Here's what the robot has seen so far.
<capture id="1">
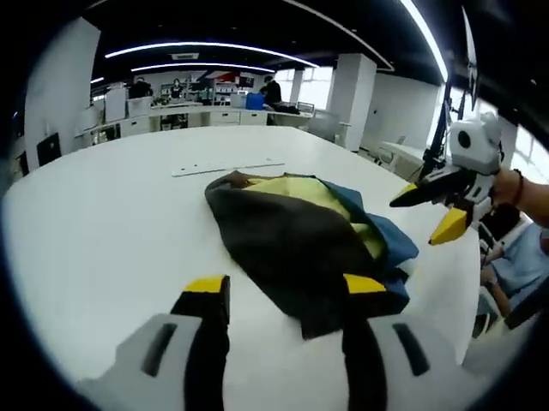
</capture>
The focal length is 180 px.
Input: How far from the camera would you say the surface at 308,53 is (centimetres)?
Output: 401.5
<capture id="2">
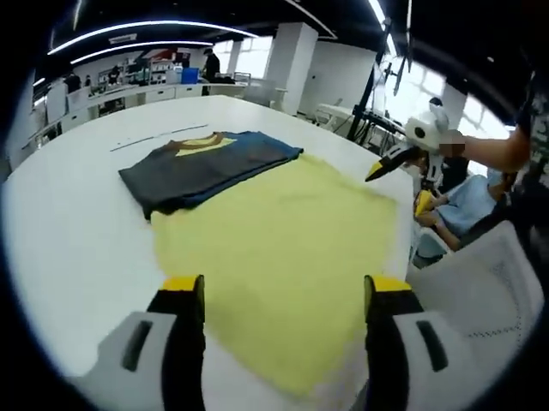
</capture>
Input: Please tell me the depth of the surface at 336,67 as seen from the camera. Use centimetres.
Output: 374.8
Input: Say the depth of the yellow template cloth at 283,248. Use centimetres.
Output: 18.6
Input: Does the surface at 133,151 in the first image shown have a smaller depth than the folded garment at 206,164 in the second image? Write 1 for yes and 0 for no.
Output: 0
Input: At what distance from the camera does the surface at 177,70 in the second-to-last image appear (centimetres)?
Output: 403.0
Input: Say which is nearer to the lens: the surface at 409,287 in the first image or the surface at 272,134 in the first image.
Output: surface at 409,287 in the first image
